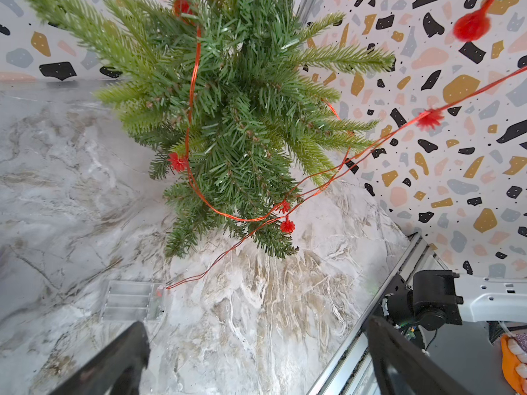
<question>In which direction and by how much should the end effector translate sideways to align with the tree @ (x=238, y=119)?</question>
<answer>0.018m to the left.</answer>
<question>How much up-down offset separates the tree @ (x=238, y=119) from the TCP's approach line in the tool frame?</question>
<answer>0.063m up.</answer>
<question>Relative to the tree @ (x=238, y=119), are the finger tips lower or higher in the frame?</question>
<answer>Lower.</answer>
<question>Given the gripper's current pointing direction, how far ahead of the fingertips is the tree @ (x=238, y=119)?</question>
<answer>0.140m.</answer>
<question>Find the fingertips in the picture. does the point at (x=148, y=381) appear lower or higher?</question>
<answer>Lower.</answer>
